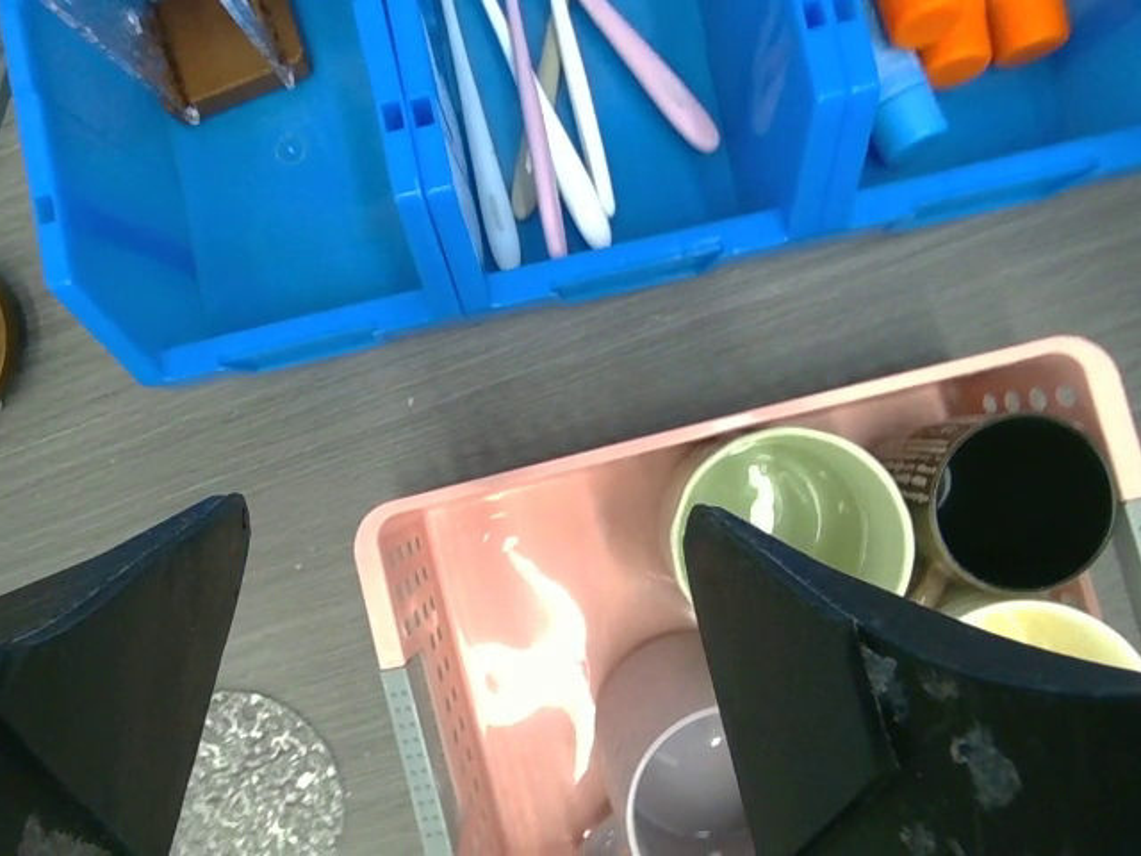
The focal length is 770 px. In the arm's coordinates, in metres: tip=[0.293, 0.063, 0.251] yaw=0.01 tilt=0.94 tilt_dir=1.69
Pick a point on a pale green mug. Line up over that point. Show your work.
Pale green mug: at (788, 477)
Where the gripper would land: (534, 489)
Error right in the picture ≈ 0.120 m
Error up in the picture ≈ 0.008 m
Picture right, in the arm's axes = (cos(yaw), sin(yaw)) = (cos(0.01), sin(0.01)) = (1.000, 0.010)
Picture up, in the arm's axes = (-sin(yaw), cos(yaw)) = (-0.010, 1.000)
Move = error right × picture right + error up × picture up = 0.120 × (1.000, 0.010) + 0.008 × (-0.010, 1.000) = (0.120, 0.009) m
Target = tip + move = (0.293, 0.063) + (0.120, 0.009) = (0.413, 0.072) m
Length of the move = √(0.120² + 0.009²) = 0.120 m
Already lined up (within 0.02 m)? 0.120 ≥ 0.02, so no
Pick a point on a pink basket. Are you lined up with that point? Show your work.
Pink basket: at (519, 589)
Where the gripper would land: (534, 489)
Error right in the picture ≈ -0.006 m
Error up in the picture ≈ -0.049 m
Picture right, in the arm's axes = (cos(yaw), sin(yaw)) = (cos(0.01), sin(0.01)) = (1.000, 0.010)
Picture up, in the arm's axes = (-sin(yaw), cos(yaw)) = (-0.010, 1.000)
Move = error right × picture right + error up × picture up = -0.006 × (1.000, 0.010) + (-0.049) × (-0.010, 1.000) = (-0.006, -0.049) m
Target = tip + move = (0.293, 0.063) + (-0.006, -0.049) = (0.287, 0.014) m
Length of the move = √((-0.006)² + (-0.049)²) = 0.049 m
Lined up (within 0.02 m)? 0.049 ≥ 0.02, so no
